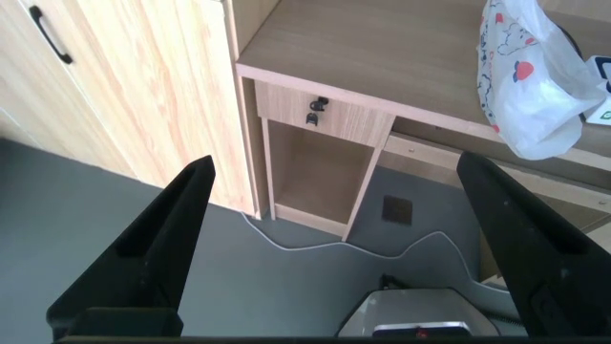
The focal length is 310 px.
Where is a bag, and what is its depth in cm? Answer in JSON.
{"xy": [530, 81], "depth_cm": 42.9}
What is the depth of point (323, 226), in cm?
109.0
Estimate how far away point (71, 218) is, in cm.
112.1
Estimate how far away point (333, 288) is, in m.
1.038
